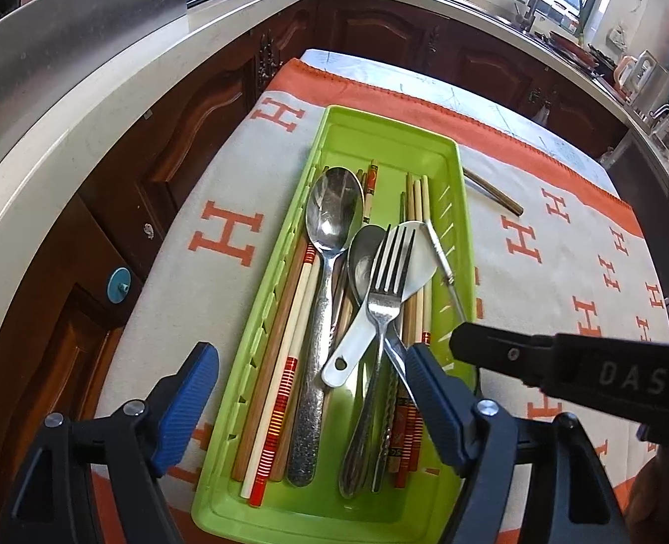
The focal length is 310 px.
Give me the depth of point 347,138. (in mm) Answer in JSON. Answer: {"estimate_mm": 257}
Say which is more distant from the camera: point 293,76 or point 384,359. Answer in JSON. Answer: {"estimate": "point 293,76"}
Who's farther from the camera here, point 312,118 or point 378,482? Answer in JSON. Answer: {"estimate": "point 312,118"}
